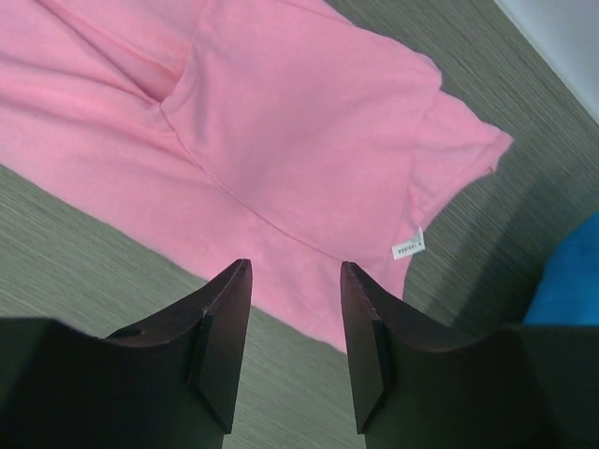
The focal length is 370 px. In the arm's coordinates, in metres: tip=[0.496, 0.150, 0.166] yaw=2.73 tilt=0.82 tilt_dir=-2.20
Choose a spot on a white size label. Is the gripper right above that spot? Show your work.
White size label: pixel (415, 245)
Where the gripper would land: (256, 233)
Gap right in the picture ~ 0.137 m
Gap up in the picture ~ -0.012 m
Picture right, in the arm's axes = (cos(yaw), sin(yaw)) = (cos(2.73), sin(2.73)) = (-0.916, 0.400)
Picture up, in the arm's axes = (-sin(yaw), cos(yaw)) = (-0.400, -0.916)
Move = gap right * picture right + gap up * picture up = 0.137 * (-0.916, 0.400) + (-0.012) * (-0.400, -0.916) = (-0.121, 0.066) m
New position = tip + move = (0.496, 0.150) + (-0.121, 0.066) = (0.375, 0.216) m
Length of the move = sqrt((-0.121)**2 + 0.066**2) = 0.138 m
Lined up (within 0.02 m)? 0.138 >= 0.02, so no
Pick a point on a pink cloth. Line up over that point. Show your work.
Pink cloth: pixel (271, 133)
Where the gripper would land: (256, 233)
Gap right in the picture ~ 0.012 m
Gap up in the picture ~ 0.078 m
Picture right, in the arm's axes = (cos(yaw), sin(yaw)) = (cos(2.73), sin(2.73)) = (-0.916, 0.400)
Picture up, in the arm's axes = (-sin(yaw), cos(yaw)) = (-0.400, -0.916)
Move = gap right * picture right + gap up * picture up = 0.012 * (-0.916, 0.400) + 0.078 * (-0.400, -0.916) = (-0.042, -0.067) m
New position = tip + move = (0.496, 0.150) + (-0.042, -0.067) = (0.454, 0.083) m
Length of the move = sqrt((-0.042)**2 + (-0.067)**2) = 0.079 m
Lined up already (within 0.02 m)? 0.079 >= 0.02, so no
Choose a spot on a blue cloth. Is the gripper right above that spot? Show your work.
Blue cloth: pixel (566, 298)
Where the gripper would land: (256, 233)
Gap right in the picture ~ 0.190 m
Gap up in the picture ~ -0.036 m
Picture right, in the arm's axes = (cos(yaw), sin(yaw)) = (cos(2.73), sin(2.73)) = (-0.916, 0.400)
Picture up, in the arm's axes = (-sin(yaw), cos(yaw)) = (-0.400, -0.916)
Move = gap right * picture right + gap up * picture up = 0.190 * (-0.916, 0.400) + (-0.036) * (-0.400, -0.916) = (-0.160, 0.109) m
New position = tip + move = (0.496, 0.150) + (-0.160, 0.109) = (0.336, 0.259) m
Length of the move = sqrt((-0.160)**2 + 0.109**2) = 0.194 m
Lined up (within 0.02 m)? 0.194 >= 0.02, so no
